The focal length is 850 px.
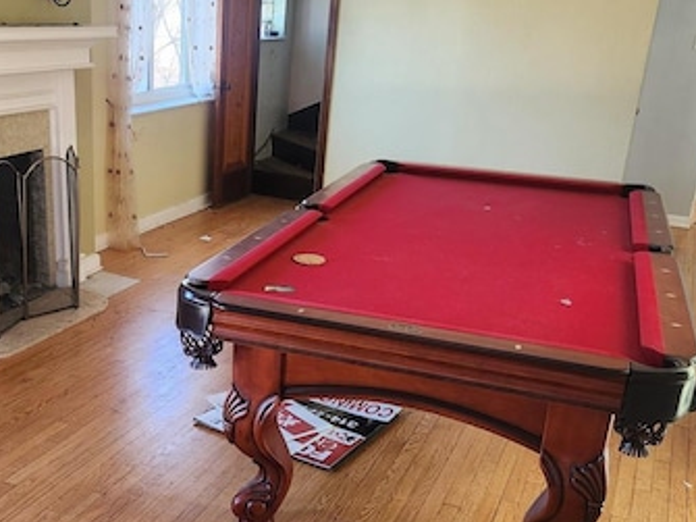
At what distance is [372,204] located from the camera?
323 cm

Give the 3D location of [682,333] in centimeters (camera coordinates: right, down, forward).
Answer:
(76, 17, 205)

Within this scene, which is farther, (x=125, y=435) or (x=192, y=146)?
(x=192, y=146)

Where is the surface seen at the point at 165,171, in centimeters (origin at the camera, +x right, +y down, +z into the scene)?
(-127, -62, 578)

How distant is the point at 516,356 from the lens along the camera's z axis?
1920 millimetres

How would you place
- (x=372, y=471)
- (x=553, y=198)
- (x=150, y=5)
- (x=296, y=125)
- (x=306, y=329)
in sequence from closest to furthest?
(x=306, y=329), (x=372, y=471), (x=553, y=198), (x=150, y=5), (x=296, y=125)

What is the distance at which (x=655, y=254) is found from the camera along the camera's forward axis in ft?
8.71

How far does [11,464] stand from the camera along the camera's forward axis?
2733mm

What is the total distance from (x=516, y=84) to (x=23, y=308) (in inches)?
145

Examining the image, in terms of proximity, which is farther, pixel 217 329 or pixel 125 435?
pixel 125 435

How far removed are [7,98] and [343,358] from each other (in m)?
2.54

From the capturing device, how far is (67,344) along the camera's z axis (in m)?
3.75

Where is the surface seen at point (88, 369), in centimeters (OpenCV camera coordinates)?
(-112, 46, 352)

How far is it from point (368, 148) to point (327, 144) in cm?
33

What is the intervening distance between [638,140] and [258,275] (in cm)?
501

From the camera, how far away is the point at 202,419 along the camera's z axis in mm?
3155

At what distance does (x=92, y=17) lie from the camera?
4.61m

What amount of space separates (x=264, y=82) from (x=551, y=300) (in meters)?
5.52

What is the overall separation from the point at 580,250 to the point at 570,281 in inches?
13.4

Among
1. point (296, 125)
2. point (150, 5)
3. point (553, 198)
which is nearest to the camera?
point (553, 198)

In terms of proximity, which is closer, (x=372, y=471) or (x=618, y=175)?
(x=372, y=471)

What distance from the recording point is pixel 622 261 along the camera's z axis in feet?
8.92

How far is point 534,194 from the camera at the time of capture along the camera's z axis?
11.8ft
